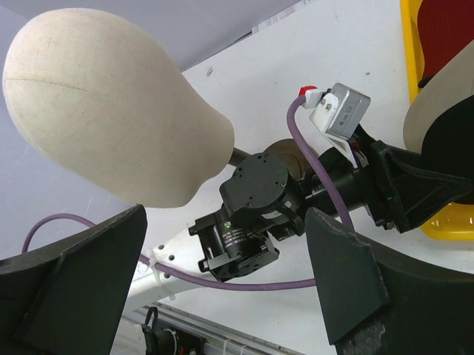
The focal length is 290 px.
Input: If a level laser beam moves downward across the image from its top, which of the red cap @ (x=444, y=38) or the tan cap @ (x=426, y=117) does it cross first?
Output: the red cap
Input: If the photo were mistakenly rotated 180 degrees and then flipped left-to-right, which side of centre would the tan cap @ (x=426, y=117) be on, left or right?
Output: right
